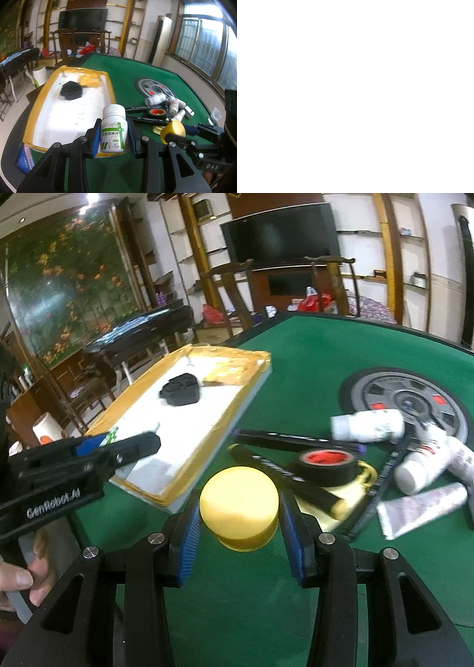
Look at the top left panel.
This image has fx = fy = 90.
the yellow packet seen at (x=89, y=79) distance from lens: 29.2 cm.
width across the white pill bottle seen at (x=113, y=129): 3.0 cm.
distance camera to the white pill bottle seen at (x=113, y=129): 9.0 cm.
